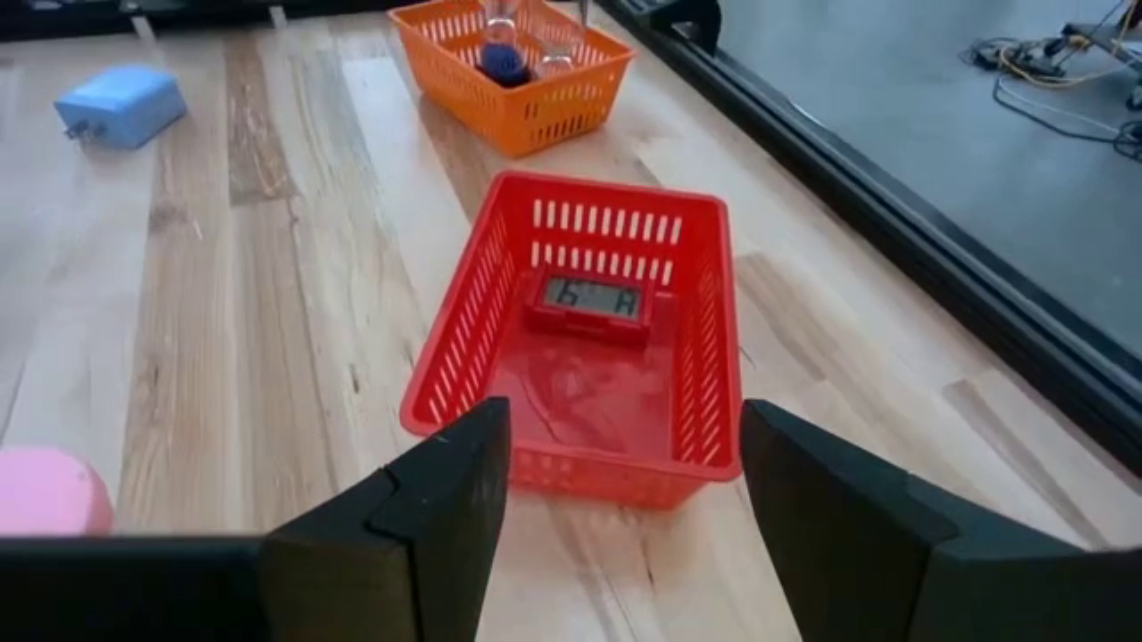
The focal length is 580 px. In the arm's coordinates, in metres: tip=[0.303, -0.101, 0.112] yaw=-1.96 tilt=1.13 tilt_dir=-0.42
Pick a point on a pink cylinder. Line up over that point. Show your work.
Pink cylinder: pixel (52, 491)
Going straight down, the gripper lands at: (582, 633)
Error right in the image ≈ -0.121 m
Error up in the image ≈ -0.003 m
Image right, in the arm's axes = (cos(yaw), sin(yaw)) = (cos(-1.96), sin(-1.96)) = (-0.379, -0.925)
Image up, in the arm's axes = (-sin(yaw), cos(yaw)) = (0.925, -0.379)
Move = error right * image right + error up * image up = -0.121 * (-0.379, -0.925) + (-0.003) * (0.925, -0.379) = (0.043, 0.113) m
Target = tip + move = (0.303, -0.101) + (0.043, 0.113) = (0.346, 0.012) m
Distance to move = sqrt(0.043^2 + 0.113^2) = 0.121 m
Lined up to begin with (within 0.02 m)? 0.121 >= 0.02, so no
